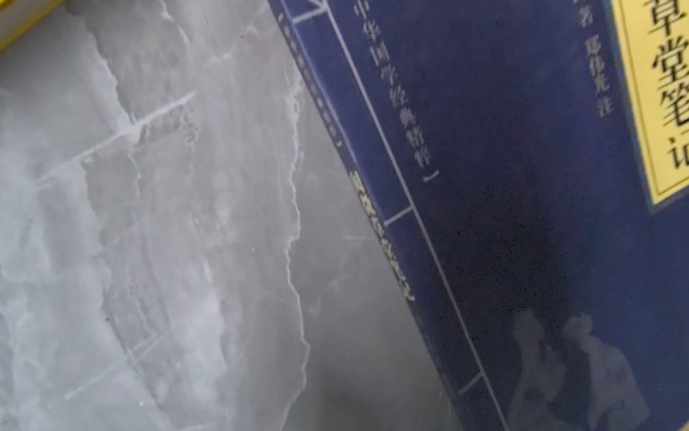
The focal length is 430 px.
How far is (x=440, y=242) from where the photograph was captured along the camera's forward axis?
11.3cm

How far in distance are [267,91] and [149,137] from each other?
42 mm

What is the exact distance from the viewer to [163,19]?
0.145 m

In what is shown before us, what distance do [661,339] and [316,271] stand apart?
0.396 ft

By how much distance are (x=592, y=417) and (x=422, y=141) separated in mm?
102

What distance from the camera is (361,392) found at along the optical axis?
0.548 feet

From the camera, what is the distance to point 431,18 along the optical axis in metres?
0.107

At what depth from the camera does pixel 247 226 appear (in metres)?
0.153

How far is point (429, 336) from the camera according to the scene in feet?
0.378

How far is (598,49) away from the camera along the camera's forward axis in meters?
0.120

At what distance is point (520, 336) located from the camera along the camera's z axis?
0.123m

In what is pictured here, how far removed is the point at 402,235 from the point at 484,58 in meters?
0.048

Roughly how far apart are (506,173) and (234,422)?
0.115m

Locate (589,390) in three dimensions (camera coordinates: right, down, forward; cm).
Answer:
(7.9, 5.3, 13.2)

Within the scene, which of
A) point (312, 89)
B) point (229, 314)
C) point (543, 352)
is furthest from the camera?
point (229, 314)

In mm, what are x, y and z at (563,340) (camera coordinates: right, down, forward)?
(67, 36, 127)

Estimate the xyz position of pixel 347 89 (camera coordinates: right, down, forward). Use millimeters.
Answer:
(2, -28, 103)

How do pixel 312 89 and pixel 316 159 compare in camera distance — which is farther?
pixel 316 159

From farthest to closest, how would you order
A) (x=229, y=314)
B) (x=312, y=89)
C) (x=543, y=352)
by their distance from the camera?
(x=229, y=314)
(x=543, y=352)
(x=312, y=89)

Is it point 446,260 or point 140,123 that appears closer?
point 446,260

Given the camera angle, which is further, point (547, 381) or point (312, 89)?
point (547, 381)

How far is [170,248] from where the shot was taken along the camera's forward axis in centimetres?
14.3
